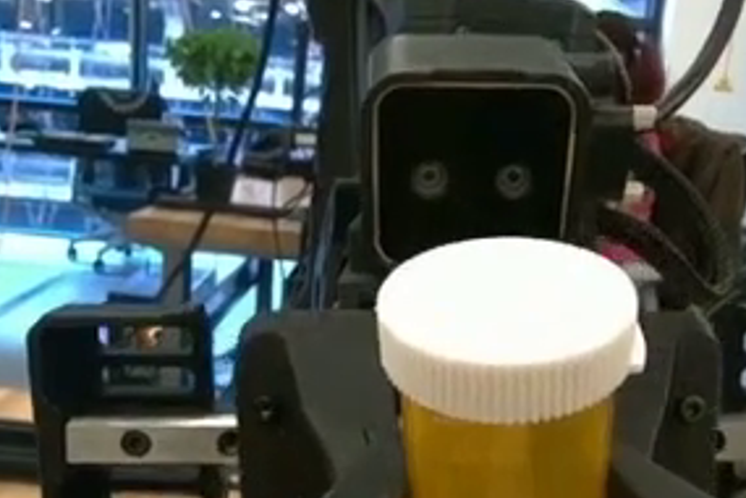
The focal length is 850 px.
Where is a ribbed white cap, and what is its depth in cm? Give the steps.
Position in the image: (509, 310)
Endpoints: (380, 331), (639, 331)
Size in the image = 639 - 380 = 259 px
Physical size ≈ 2.5 cm
Depth = focal length × physical size / size in the image = 850 × 2.5 / 259 = 8.2 cm
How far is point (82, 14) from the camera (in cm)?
376.1
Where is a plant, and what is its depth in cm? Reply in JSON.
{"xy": [213, 56], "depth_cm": 229.7}
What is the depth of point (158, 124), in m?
3.747
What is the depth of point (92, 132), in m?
3.787
